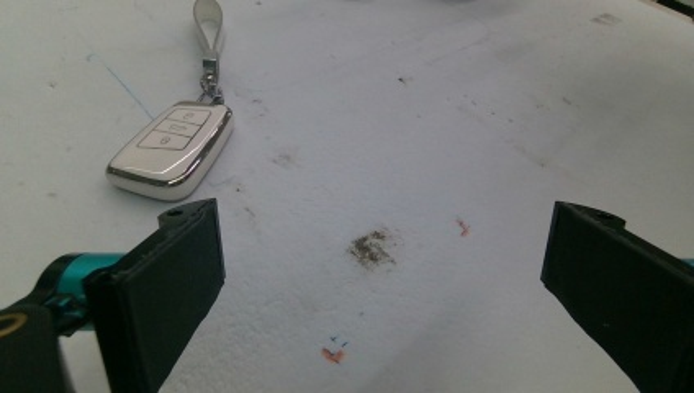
the fob @ (162, 162) maximum length (cm) = 6.8
